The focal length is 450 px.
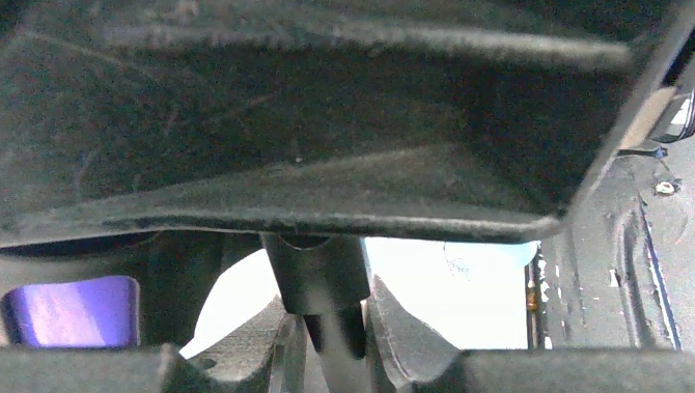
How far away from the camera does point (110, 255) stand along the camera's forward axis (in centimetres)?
7.4

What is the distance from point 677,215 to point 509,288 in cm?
11.4

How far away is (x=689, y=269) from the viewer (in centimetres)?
23.6

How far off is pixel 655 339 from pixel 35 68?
262 mm

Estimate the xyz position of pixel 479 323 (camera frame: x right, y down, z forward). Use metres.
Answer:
(0.069, 0.066, 0.228)

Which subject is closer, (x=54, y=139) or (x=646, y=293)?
(x=54, y=139)

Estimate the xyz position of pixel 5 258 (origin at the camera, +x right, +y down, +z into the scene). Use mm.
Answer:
(-54, 10, 69)

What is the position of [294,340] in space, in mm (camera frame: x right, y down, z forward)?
(-11, 30, 90)

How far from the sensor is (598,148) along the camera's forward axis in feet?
0.16

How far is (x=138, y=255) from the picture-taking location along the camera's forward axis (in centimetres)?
7.7

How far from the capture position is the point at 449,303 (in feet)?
0.78

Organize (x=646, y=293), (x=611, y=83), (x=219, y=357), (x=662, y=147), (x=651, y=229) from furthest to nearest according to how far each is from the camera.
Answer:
(x=662, y=147)
(x=651, y=229)
(x=646, y=293)
(x=219, y=357)
(x=611, y=83)

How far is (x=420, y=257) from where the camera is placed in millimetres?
258

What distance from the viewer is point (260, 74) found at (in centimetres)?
4.6

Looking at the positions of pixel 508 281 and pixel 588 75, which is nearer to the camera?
pixel 588 75

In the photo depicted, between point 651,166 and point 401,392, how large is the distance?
11.98 inches

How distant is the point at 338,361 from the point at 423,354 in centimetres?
4.0

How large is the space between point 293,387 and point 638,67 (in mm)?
73

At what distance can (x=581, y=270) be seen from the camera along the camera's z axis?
0.798 feet

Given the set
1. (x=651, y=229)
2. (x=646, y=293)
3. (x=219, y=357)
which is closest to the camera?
(x=219, y=357)

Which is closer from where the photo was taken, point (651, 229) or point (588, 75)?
point (588, 75)

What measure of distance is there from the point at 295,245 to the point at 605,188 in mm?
251

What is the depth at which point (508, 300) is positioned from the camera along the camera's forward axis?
0.23 metres
